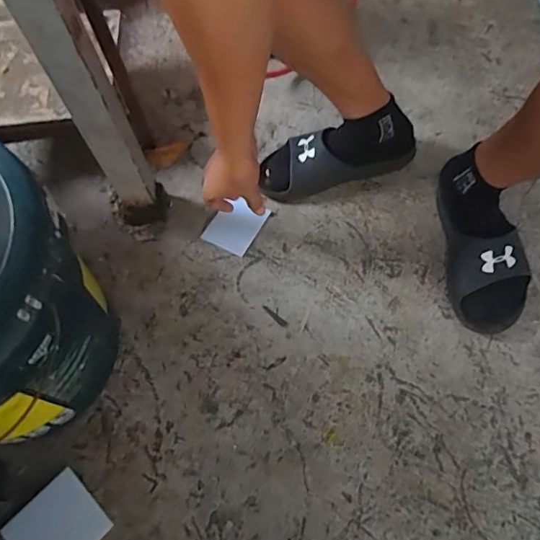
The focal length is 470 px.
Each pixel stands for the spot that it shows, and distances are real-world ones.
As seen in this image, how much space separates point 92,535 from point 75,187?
0.559 m

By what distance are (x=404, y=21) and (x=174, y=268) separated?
757 millimetres

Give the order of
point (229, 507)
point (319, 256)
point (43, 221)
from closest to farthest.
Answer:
point (43, 221) < point (229, 507) < point (319, 256)

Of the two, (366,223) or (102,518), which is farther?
(366,223)

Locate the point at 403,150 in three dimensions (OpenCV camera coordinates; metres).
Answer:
(0.234, -0.210, 0.817)

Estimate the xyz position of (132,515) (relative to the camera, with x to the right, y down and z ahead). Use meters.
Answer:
(-0.177, 0.316, 0.622)

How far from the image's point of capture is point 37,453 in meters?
0.669

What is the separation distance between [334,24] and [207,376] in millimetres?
500

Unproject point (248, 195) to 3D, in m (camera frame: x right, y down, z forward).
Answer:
(-0.030, -0.105, 0.657)

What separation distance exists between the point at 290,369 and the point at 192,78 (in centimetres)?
64.5

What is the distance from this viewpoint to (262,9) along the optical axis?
0.411 m

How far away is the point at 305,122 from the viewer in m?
0.914

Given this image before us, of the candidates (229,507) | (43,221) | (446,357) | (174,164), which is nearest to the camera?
(43,221)

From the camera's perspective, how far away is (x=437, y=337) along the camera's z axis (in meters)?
0.696

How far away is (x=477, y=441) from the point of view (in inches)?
24.82

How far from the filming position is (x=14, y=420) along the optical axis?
52.1 cm

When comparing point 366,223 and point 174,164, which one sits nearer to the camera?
point 366,223

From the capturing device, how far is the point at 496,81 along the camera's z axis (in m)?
0.905

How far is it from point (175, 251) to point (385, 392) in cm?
40.1

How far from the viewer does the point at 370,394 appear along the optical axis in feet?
2.190

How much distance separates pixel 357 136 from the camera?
2.622 ft

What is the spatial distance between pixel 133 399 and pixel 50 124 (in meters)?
0.478

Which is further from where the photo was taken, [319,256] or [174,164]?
[174,164]
